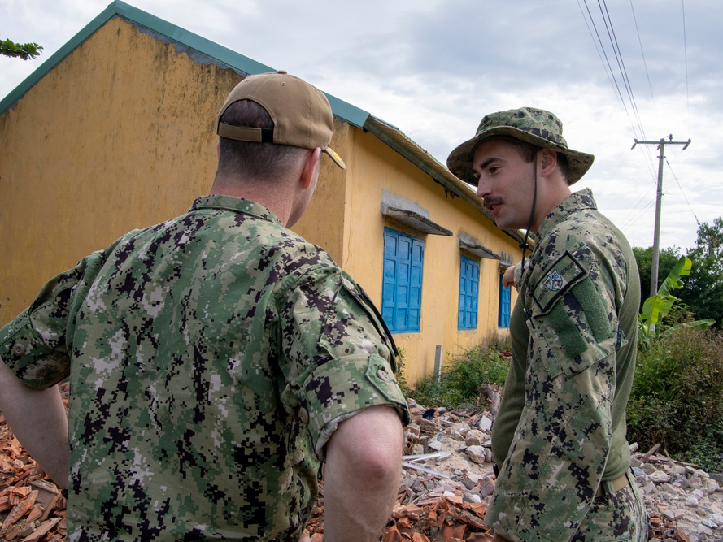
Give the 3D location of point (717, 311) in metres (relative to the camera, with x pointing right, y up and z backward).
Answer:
(15.14, -1.73, -24.24)

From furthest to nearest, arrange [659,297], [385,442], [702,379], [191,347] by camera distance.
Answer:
[659,297]
[702,379]
[191,347]
[385,442]

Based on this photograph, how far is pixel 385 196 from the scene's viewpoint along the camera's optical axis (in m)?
7.57

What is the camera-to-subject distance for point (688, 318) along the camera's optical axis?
34.8 feet

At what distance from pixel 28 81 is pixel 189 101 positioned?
3564 mm

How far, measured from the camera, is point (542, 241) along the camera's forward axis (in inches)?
68.4

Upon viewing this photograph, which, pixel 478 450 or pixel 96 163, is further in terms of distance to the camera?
pixel 96 163

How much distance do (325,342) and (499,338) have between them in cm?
1500

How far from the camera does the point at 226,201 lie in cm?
125

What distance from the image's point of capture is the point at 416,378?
8.94 m

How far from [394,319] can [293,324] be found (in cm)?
704

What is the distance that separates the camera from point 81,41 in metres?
8.61

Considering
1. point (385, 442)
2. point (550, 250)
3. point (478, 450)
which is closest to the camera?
point (385, 442)

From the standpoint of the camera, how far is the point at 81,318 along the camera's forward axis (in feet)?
4.16

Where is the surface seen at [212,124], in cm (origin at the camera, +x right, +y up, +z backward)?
(-191, 188, -715)

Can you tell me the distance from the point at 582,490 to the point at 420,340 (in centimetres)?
761

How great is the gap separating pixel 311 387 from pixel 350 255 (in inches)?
224

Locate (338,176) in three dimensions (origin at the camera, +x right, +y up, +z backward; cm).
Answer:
(-26, 109, -646)

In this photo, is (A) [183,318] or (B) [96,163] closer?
(A) [183,318]

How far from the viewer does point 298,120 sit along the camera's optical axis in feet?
4.17

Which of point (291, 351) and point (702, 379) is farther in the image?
point (702, 379)

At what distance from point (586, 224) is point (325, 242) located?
16.1ft

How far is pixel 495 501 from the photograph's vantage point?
1.63m
